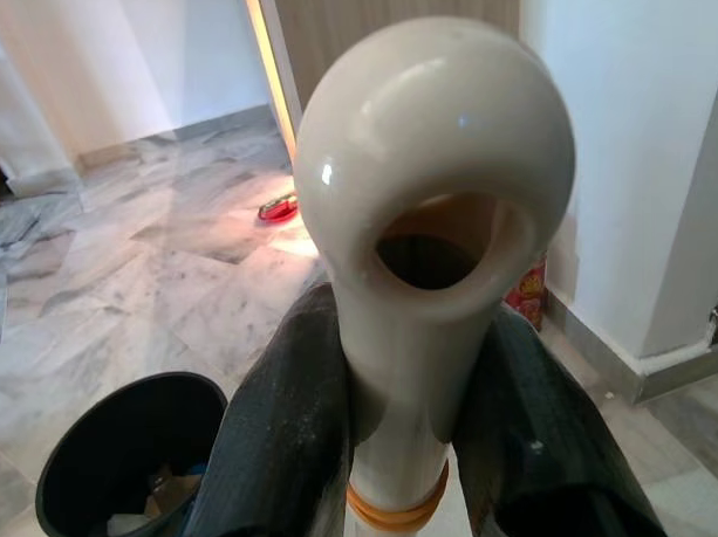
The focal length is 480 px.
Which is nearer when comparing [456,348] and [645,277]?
[456,348]

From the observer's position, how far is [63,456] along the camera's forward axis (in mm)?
696

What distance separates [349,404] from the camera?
7.3 centimetres

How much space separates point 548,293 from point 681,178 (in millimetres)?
438

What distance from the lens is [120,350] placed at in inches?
50.91

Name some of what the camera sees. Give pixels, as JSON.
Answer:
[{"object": "black bucket", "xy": [115, 456]}]

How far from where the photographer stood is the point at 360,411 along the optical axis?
0.075m

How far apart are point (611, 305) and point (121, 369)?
1.152 meters

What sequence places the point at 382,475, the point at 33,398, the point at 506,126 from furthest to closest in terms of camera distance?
the point at 33,398, the point at 382,475, the point at 506,126

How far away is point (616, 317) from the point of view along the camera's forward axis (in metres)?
0.883

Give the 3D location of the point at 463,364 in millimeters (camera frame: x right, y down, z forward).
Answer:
(15, 13, 67)

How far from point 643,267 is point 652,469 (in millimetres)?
340

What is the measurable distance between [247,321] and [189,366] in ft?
0.616

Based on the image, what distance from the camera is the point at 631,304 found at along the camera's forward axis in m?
0.834

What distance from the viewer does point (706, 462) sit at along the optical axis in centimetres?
78.7

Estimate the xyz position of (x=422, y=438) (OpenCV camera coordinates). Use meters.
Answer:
(0.011, 0.028, 0.079)

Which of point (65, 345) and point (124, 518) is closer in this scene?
point (124, 518)

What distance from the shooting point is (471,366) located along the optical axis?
70mm
